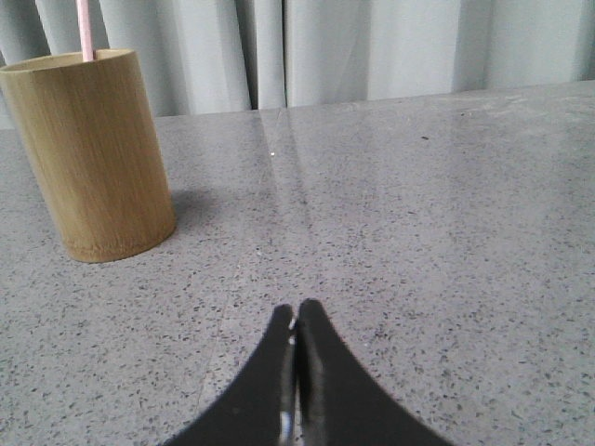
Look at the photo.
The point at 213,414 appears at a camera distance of 7 cm.
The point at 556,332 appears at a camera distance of 22 cm.
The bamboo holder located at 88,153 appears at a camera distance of 28 cm.
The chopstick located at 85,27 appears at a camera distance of 31 cm.
